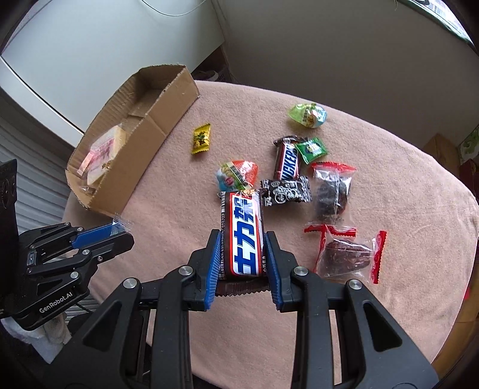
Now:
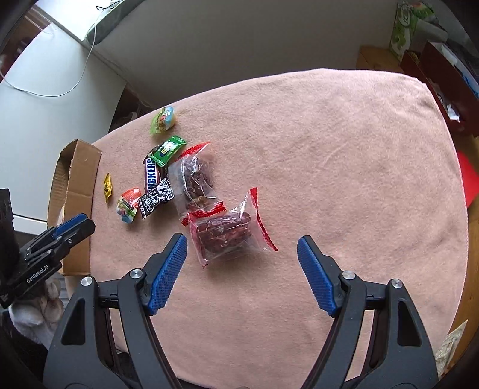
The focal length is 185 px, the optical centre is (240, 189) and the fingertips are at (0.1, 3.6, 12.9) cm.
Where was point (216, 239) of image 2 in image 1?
[347, 261]
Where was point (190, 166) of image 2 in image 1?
[345, 186]
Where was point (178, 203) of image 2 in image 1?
[308, 209]
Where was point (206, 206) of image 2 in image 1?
[335, 224]
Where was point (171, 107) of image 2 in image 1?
[324, 111]
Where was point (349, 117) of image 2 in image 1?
[437, 207]
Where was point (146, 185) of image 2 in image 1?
[280, 171]
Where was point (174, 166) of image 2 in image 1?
[325, 173]
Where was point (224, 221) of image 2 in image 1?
[362, 249]
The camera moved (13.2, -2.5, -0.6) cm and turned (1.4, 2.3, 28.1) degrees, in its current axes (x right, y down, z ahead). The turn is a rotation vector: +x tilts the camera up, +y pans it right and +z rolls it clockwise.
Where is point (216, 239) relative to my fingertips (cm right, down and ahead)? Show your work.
Match in image 1: (347, 261)
Lens distortion: too large to triangulate
Depth by eye ≈ 14.8 cm
Right of the camera ≈ -2.0 cm
Down from the camera ≈ 4.2 cm
From the fingertips = (right, down, depth) - fingertips = (-2.0, 4.2, 14.8) - (0.1, 3.6, 12.9) = (-2.1, 0.6, 1.9) cm
Between the fingers? no
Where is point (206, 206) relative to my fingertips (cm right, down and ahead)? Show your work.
Match in image 1: (335, 224)
Lens distortion: too large to triangulate
Depth by eye ≈ 17.4 cm
Right of the camera = (x - centre x) * depth / focal length = (206 - 240) * 17.4 / 185 = -3.2 cm
Down from the camera = (y - centre y) * depth / focal length = (206 - 189) * 17.4 / 185 = 1.6 cm
From the fingertips = (right, down, depth) - fingertips = (-3.2, 1.6, 17.4) - (0.1, 3.6, 12.9) = (-3.3, -2.0, 4.5) cm
Between the fingers? no
